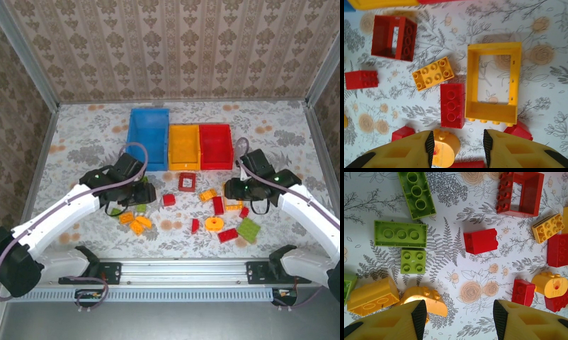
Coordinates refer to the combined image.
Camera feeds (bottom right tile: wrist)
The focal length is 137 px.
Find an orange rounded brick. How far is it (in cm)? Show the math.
Location: (428, 299)
Endpoints: (403, 294), (445, 304)
Size in the image = √((445 − 403)² + (304 − 294)²) = 43 px
Real size ≈ 6.0 cm
Depth = focal length × real size / size in the image = 137 × 6.0 / 43 = 19.1 cm
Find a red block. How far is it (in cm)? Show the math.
Location: (480, 240)
Endpoints: (464, 244), (496, 239)
Size in the image = √((496 − 464)² + (244 − 239)²) = 32 px
Real size ≈ 4.8 cm
Depth = focal length × real size / size in the image = 137 × 4.8 / 32 = 20.6 cm
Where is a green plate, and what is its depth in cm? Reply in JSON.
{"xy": [400, 234], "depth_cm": 17.7}
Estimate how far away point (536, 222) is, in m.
0.26
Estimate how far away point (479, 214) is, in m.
0.22
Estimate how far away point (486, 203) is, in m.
0.22
